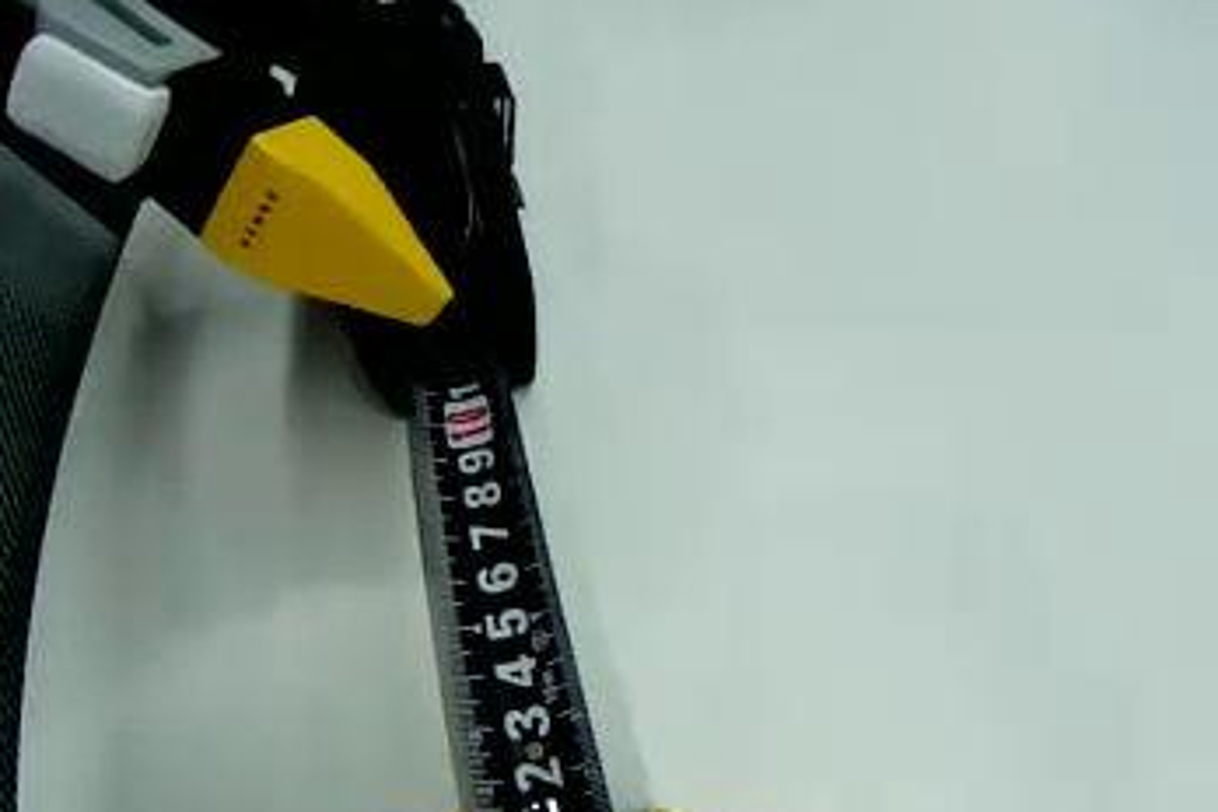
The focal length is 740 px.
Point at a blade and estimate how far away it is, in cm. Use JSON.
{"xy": [502, 638], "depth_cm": 13.1}
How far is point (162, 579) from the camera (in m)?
0.167
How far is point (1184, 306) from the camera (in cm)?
18.2
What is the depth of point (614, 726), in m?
0.138
